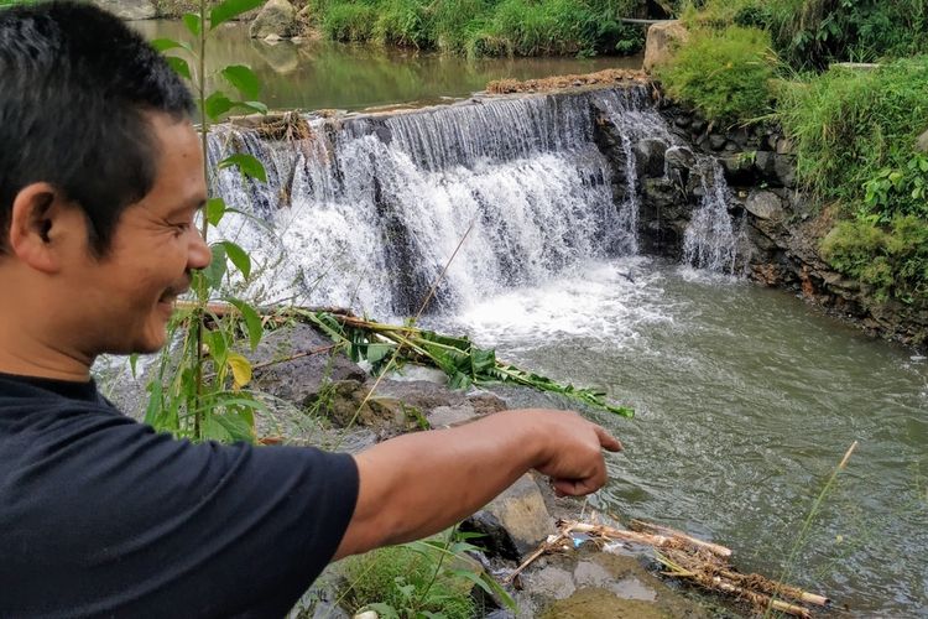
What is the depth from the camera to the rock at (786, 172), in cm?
871.9
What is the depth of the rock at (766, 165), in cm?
886.7
